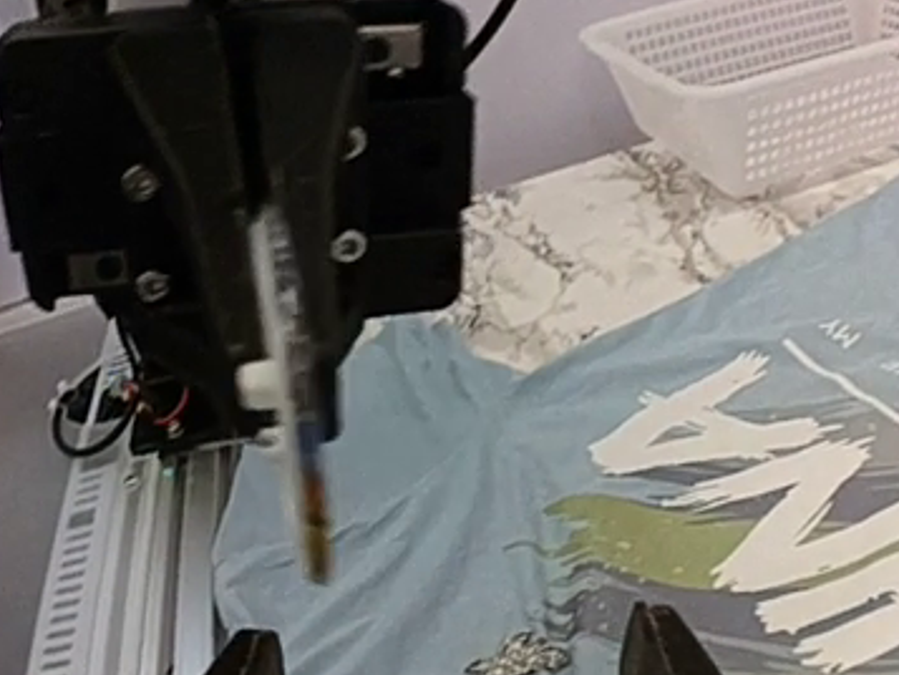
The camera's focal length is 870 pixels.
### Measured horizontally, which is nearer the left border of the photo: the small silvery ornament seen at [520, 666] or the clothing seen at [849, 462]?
the small silvery ornament

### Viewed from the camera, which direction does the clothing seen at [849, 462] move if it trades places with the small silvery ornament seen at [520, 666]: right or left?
left

